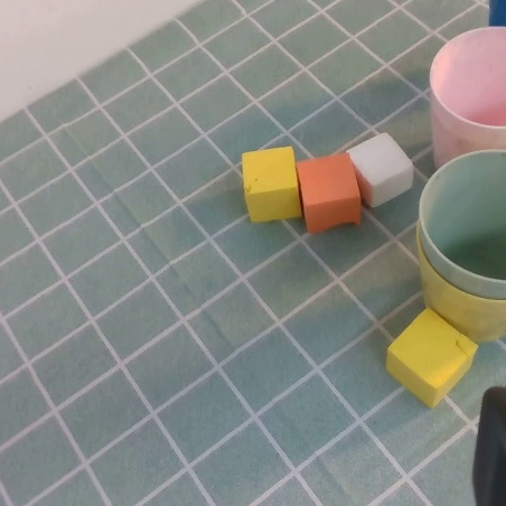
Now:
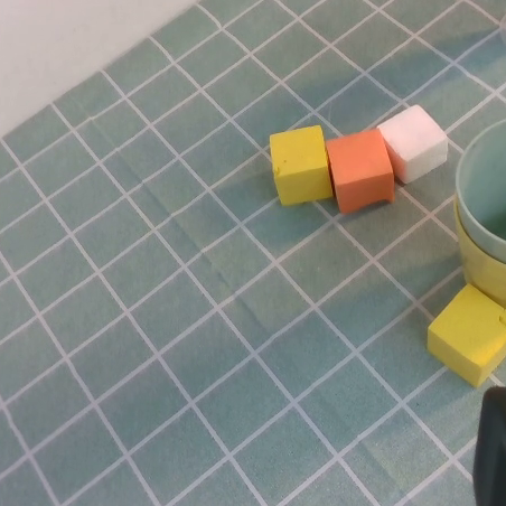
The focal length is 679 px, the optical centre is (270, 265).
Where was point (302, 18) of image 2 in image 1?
[279, 41]
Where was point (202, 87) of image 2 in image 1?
[177, 102]
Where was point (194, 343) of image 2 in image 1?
[158, 354]
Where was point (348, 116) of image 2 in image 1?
[320, 139]
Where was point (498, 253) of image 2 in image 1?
[457, 280]
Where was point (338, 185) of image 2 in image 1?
[307, 205]
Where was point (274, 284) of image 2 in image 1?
[240, 299]
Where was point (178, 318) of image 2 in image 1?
[143, 328]
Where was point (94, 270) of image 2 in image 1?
[61, 277]
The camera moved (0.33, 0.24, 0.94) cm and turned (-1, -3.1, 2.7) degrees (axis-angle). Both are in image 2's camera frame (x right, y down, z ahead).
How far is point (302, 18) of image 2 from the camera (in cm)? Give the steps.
Match in image 1: (279, 41)
Lens distortion: small
With the camera's turn undone = (279, 41) rotated by (1, 3.1, -2.7) degrees = (305, 26)
Parallax in y = 26 - 18 = 8 px, too small to triangulate
Depth ≈ 56.8 cm
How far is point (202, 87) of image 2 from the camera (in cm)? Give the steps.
Match in image 1: (177, 102)
Lens distortion: small
With the camera's turn undone = (177, 102) rotated by (1, 3.1, -2.7) degrees = (206, 94)
Parallax in y = 94 - 87 = 7 px, too small to triangulate
Depth ≈ 55.3 cm
